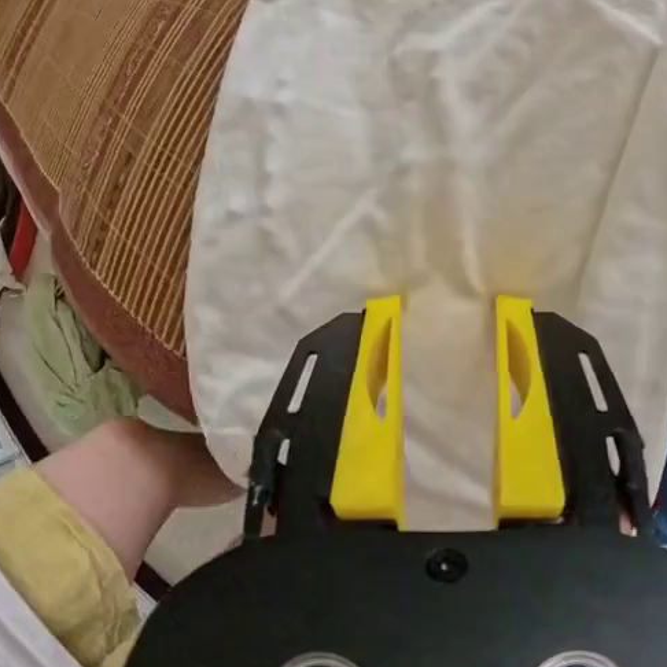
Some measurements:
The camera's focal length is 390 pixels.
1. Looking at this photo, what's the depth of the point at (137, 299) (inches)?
14.0 in
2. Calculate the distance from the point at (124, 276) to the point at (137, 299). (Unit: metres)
0.032 m
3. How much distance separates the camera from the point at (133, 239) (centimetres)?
34.7 cm
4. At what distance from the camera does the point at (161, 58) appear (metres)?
0.315 m
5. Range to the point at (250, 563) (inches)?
2.2 in
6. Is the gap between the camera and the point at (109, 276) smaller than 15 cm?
no
